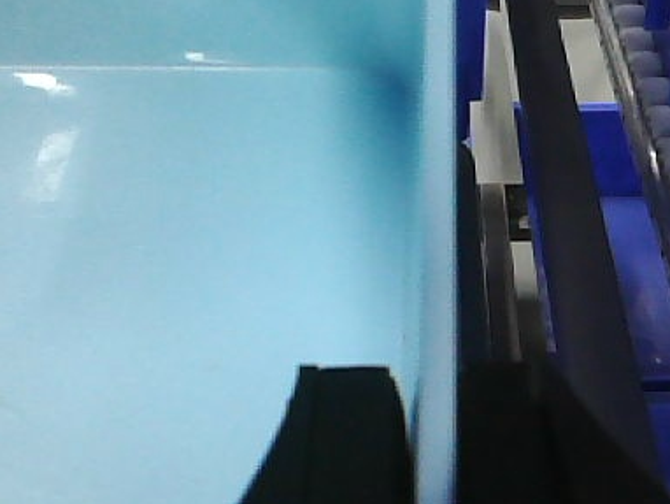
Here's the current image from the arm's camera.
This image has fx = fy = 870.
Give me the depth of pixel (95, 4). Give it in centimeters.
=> Approximately 22.6 cm.
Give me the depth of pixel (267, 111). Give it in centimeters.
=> Approximately 22.8 cm.
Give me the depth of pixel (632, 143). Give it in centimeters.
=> Approximately 60.9 cm.
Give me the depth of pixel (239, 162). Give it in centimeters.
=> Approximately 22.1 cm.
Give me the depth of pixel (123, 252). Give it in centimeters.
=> Approximately 21.9 cm.
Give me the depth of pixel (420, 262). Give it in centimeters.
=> Approximately 12.2 cm.
